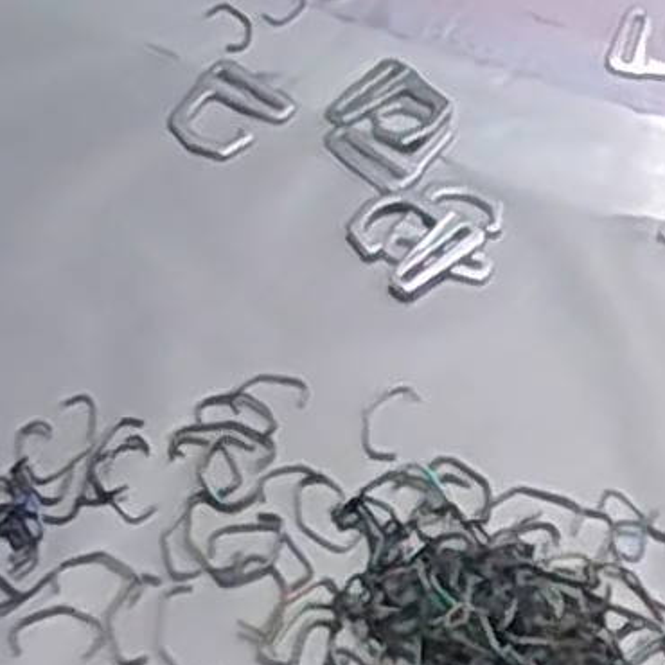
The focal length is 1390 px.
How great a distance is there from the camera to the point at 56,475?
549 mm

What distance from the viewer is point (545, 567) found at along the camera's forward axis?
0.505 meters

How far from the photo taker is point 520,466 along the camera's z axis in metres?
0.543

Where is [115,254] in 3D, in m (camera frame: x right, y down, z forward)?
(-0.093, -0.035, 0.617)

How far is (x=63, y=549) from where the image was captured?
53.2 centimetres

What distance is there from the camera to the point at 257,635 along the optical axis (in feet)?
1.672

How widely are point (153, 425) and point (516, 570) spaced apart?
0.511ft

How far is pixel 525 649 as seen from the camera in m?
0.487

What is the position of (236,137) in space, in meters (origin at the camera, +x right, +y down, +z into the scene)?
(-0.045, -0.092, 0.657)

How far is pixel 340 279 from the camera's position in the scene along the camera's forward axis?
1.959 feet

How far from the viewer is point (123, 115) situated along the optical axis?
0.665 metres

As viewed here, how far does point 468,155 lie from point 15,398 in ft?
0.746

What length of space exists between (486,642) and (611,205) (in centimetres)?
22.5

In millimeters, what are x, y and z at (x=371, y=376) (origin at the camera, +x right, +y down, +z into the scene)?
(16, 18, 571)

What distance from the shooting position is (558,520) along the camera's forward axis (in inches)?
20.90
